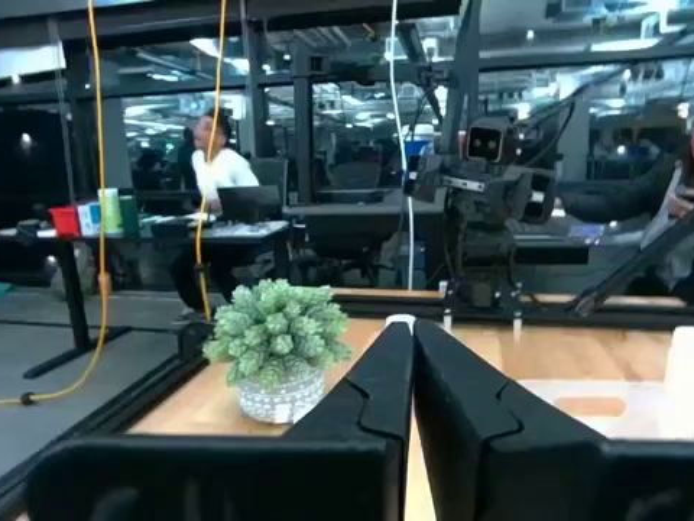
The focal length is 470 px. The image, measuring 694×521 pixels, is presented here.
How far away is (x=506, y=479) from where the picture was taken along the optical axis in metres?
0.052

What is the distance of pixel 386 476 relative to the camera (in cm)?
3.5

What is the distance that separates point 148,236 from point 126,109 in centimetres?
210.8

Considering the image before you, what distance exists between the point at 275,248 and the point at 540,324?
6.585 ft

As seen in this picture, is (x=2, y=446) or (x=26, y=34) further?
(x=26, y=34)

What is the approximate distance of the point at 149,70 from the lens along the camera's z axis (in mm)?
3971

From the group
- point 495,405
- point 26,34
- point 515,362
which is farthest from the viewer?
point 26,34

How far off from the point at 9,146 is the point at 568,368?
5242mm

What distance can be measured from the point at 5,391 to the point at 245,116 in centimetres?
247.4

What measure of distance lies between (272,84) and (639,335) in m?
3.476

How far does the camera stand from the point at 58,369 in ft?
9.778

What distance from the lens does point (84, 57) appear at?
13.162ft

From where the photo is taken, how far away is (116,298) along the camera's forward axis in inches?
178.48

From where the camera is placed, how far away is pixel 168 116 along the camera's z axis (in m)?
4.001

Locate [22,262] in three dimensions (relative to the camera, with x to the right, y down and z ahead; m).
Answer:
(-3.309, 0.023, 4.776)

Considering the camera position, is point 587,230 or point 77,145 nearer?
point 587,230

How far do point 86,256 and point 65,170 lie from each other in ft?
3.575

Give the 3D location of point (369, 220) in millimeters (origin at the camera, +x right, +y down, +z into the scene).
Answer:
(58, -102, 1207)

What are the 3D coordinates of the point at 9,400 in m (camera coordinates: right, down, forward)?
(-1.870, 0.774, 2.586)

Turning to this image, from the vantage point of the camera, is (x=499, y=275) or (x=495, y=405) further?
(x=499, y=275)

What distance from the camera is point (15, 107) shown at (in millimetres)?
4282

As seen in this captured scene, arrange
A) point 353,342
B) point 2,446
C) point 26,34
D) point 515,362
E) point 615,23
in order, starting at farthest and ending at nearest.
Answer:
1. point 26,34
2. point 615,23
3. point 2,446
4. point 353,342
5. point 515,362

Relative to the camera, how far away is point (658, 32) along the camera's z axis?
10.924 ft
